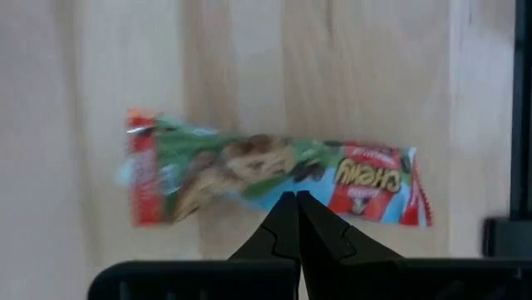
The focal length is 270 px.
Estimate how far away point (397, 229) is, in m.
0.145
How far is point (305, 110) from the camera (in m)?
0.130
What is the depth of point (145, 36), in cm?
11.3
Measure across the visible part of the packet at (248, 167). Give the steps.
Physical size ≈ 13.4 cm
Endpoints: (133, 167), (416, 168)
Size in the image = √((416 − 133)² + (168 − 167)²) = 283 px
